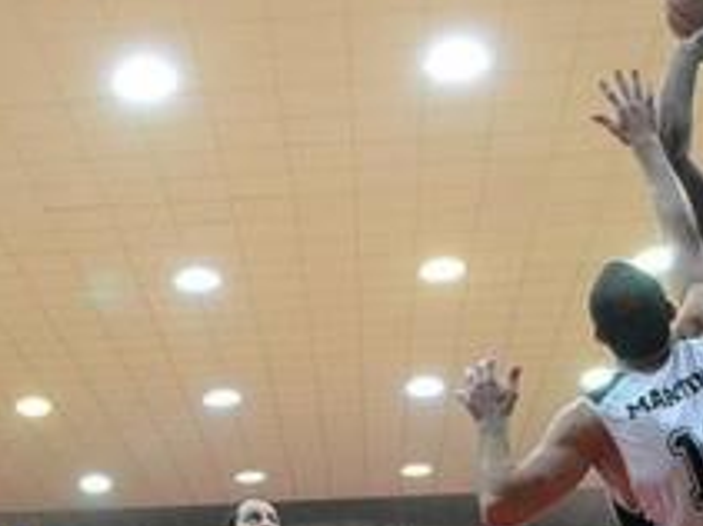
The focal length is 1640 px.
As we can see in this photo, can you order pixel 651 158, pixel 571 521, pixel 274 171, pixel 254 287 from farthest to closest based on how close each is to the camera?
1. pixel 571 521
2. pixel 254 287
3. pixel 274 171
4. pixel 651 158

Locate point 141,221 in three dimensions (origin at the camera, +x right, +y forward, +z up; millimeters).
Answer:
(-1616, 12539, 322)

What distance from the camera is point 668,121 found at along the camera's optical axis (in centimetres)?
453

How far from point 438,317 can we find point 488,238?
2034mm

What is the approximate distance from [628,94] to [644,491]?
1.23 metres

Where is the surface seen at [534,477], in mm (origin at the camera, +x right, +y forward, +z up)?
(397, 3670, -472)

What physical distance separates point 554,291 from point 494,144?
350 centimetres

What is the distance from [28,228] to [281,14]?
3.67 meters

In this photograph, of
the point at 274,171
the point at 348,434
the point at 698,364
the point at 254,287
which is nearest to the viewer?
the point at 698,364

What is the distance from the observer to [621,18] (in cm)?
1010

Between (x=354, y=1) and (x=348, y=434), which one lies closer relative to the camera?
(x=354, y=1)

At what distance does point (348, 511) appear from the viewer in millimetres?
28576

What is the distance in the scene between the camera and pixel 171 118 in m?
10.9

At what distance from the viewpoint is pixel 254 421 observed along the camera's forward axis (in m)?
18.5

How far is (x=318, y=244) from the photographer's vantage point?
13.3 metres

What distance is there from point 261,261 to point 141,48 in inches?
152

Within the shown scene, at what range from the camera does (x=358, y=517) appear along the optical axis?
2960 cm

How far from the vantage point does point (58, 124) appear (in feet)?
35.6

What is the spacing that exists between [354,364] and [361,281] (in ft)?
8.57

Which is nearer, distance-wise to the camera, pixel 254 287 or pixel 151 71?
pixel 151 71

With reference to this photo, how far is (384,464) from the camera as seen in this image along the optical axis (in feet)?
69.8

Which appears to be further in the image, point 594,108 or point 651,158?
point 594,108

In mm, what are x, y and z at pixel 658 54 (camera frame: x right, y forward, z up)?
(1897, 10578, 1303)
